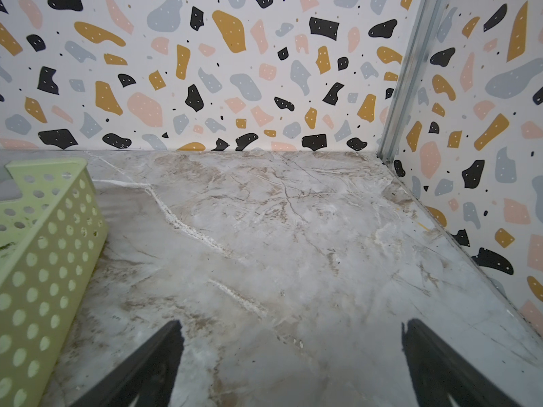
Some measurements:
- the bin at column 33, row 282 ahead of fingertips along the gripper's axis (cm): 5.0
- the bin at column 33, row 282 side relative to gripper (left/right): left
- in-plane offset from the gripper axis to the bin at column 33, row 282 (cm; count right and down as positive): [-16.7, 2.3]
